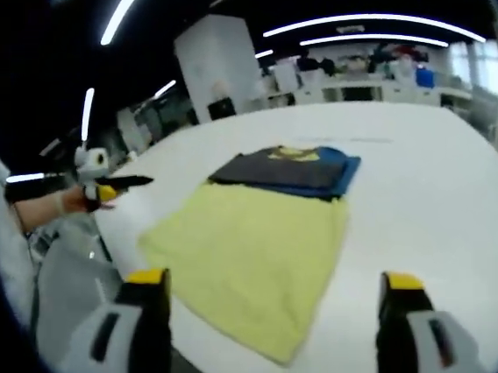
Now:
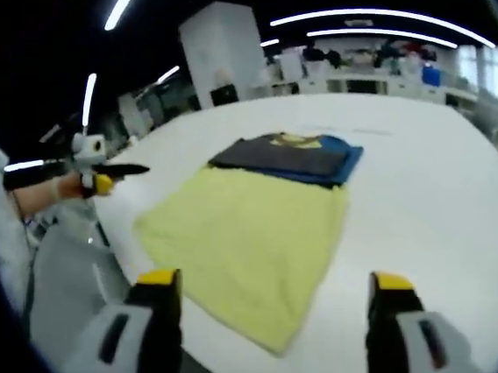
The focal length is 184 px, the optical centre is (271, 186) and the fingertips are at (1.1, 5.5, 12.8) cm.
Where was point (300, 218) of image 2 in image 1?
[300, 232]
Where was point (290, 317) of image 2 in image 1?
[295, 328]
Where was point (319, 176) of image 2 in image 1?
[318, 189]
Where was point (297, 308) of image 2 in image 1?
[301, 319]
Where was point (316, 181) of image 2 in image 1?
[316, 195]
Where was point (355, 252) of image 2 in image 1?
[357, 262]
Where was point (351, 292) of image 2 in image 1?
[354, 302]
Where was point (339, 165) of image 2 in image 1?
[337, 177]
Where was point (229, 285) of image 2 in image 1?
[231, 298]
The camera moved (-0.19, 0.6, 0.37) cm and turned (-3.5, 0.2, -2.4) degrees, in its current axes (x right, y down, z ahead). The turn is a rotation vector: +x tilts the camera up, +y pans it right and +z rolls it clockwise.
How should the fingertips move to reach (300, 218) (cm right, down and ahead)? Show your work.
Same point in image 1: (300, 232)
Lens distortion: small
Corrected for the turn = (300, 232) rotated by (3.5, -0.2, 2.4) degrees = (297, 221)
Shift in x = 297 - 300 = -3 px, too small to triangulate
Depth by eye: about 24.8 cm
Right of the camera = (x - centre x) * depth / focal length = (300 - 271) * 24.8 / 184 = 3.9 cm
Down from the camera = (y - centre y) * depth / focal length = (218 - 186) * 24.8 / 184 = 4.3 cm
From the fingertips = (right, down, depth) - fingertips = (3.9, 4.3, 24.8) - (1.1, 5.5, 12.8) = (2.8, -1.2, 12.0) cm
Between the fingers? no
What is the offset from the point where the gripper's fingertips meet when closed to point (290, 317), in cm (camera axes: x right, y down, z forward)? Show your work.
Same point in image 1: (295, 328)
Lens distortion: too large to triangulate
Depth by eye: about 14.3 cm
Right of the camera: about 1.8 cm
Down from the camera: about 12.5 cm
From the fingertips = (right, down, depth) - fingertips = (1.8, 12.5, 14.3) - (1.1, 5.5, 12.8) = (0.7, 7.0, 1.5) cm
Between the fingers? no
